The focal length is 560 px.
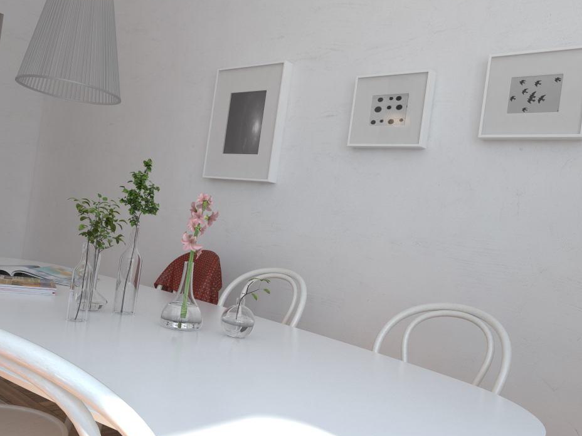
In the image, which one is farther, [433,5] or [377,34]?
[377,34]

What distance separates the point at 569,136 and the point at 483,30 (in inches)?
19.7

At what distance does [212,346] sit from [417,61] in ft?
4.40

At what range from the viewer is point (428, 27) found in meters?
2.03

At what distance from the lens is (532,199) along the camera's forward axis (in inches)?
68.0

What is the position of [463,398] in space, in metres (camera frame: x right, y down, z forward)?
(0.34, 0.35, 1.08)

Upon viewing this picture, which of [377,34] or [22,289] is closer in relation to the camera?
[22,289]

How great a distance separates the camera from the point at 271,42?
2.53 meters

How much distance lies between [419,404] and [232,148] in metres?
1.76

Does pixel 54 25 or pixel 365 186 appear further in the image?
pixel 365 186

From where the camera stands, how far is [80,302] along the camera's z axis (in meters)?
1.29

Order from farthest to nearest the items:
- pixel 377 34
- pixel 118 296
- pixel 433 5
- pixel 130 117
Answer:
pixel 130 117 → pixel 377 34 → pixel 433 5 → pixel 118 296

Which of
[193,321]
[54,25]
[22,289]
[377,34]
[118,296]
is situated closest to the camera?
[193,321]

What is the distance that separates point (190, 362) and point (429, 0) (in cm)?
160

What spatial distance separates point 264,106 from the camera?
8.02 ft

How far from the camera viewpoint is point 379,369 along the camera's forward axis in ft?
4.06

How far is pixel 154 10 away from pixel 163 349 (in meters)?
2.51

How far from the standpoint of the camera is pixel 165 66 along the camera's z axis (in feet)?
9.89

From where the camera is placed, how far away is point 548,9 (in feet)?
5.79

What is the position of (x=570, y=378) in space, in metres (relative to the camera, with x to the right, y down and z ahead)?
(0.81, 0.46, 1.60)

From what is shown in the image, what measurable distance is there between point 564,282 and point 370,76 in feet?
3.29

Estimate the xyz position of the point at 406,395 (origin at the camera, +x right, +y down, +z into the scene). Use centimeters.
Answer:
(22, 34, 104)

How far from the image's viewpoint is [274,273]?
1972 mm
